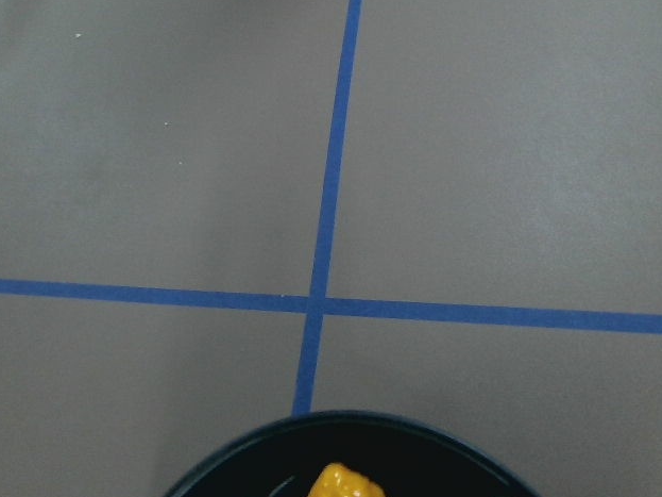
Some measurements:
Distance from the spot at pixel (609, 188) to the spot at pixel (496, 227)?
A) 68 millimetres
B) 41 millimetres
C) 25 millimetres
A) 68 millimetres
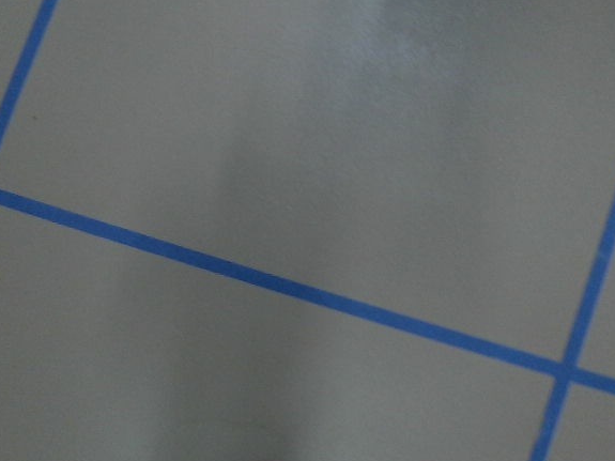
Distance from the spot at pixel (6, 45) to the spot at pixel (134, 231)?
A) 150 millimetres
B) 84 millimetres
A) 150 millimetres
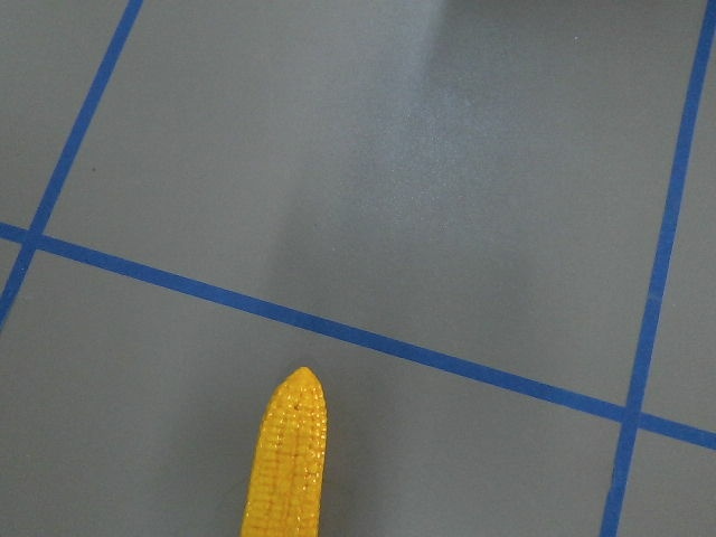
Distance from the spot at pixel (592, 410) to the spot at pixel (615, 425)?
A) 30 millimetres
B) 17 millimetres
B) 17 millimetres
